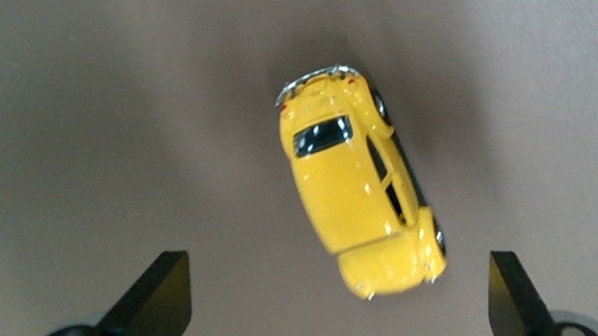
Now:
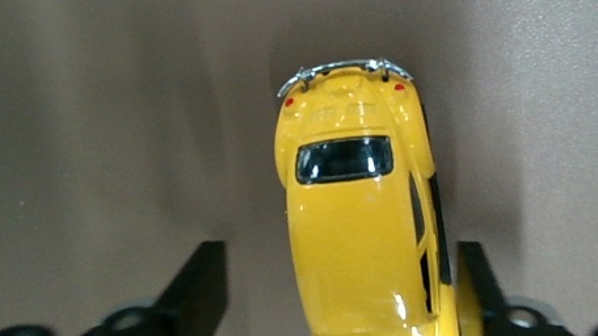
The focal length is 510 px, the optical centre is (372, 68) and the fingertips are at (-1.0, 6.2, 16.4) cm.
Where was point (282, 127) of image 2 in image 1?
[282, 125]
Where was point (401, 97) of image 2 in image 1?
[354, 87]
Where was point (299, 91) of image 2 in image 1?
[289, 98]
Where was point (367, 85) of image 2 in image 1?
[331, 85]
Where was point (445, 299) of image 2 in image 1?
[422, 213]
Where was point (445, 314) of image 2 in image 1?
[424, 222]
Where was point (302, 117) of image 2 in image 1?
[293, 115]
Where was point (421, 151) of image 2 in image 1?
[373, 119]
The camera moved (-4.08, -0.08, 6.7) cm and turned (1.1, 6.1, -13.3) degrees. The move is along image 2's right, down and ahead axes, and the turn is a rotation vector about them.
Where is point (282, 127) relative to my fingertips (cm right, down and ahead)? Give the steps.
In image 1: (282, 125)
Lens distortion: small
Corrected for the turn = (282, 125) rotated by (-1.1, -6.1, 13.3) degrees = (213, 107)
Parallax in x = 213 - 282 = -69 px
Pixels from centre = 213 - 372 = -159 px
Depth = (focal length * move right - pixels from centre * move ahead) / parallax = (510 * (-4.08) - (-159) * 6.7) / (-69) = (-2080.8 - (-1065.3)) / (-69) = -1015.5 / (-69) = 14.7 cm
Right of the camera = (x - centre x) * depth / focal length = (282 - 372) * 14.7 / 510 = -2.6 cm
Down from the camera = (y - centre y) * depth / focal length = (127 - 68) * 14.7 / 510 = 1.7 cm
Offset = (right, down, depth) - fingertips = (-2.6, 1.7, 14.7) - (-1.0, 6.2, 16.4) = (-1.6, -4.5, -1.7) cm
Would closing now pinch that exact spot? no
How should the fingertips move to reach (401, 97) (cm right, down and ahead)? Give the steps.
In image 1: (354, 87)
Lens distortion: small
Corrected for the turn = (354, 87) rotated by (-1.1, -6.1, 13.3) degrees = (295, 86)
Parallax in x = 295 - 401 = -106 px
Pixels from centre = 295 - 372 = -77 px
Depth = (focal length * move right - pixels from centre * move ahead) / parallax = (510 * (-4.08) - (-77) * 6.7) / (-106) = (-2080.8 - (-515.9)) / (-106) = -1564.9 / (-106) = 14.8 cm
Right of the camera = (x - centre x) * depth / focal length = (401 - 372) * 14.8 / 510 = 0.8 cm
Down from the camera = (y - centre y) * depth / focal length = (97 - 68) * 14.8 / 510 = 0.8 cm
Offset = (right, down, depth) - fingertips = (0.8, 0.8, 14.8) - (-1.0, 6.2, 16.4) = (1.8, -5.4, -1.6) cm
Would closing now pinch that exact spot? no
